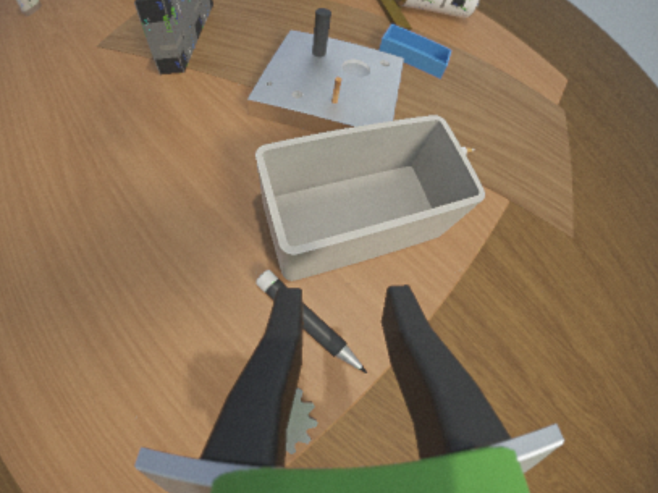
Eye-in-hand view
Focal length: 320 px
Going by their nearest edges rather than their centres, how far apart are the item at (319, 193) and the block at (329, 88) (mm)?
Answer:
16
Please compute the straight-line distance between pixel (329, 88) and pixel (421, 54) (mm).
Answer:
123
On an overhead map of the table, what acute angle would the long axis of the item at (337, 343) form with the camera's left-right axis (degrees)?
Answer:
42
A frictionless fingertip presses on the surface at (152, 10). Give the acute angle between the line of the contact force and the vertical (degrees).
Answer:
90
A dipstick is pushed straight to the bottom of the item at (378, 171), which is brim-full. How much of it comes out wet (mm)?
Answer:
60
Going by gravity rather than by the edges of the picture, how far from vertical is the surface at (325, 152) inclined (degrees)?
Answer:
0
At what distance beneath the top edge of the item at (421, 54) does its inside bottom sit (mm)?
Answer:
19
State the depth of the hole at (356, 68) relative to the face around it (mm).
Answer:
5
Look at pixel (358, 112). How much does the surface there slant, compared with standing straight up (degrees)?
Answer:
90
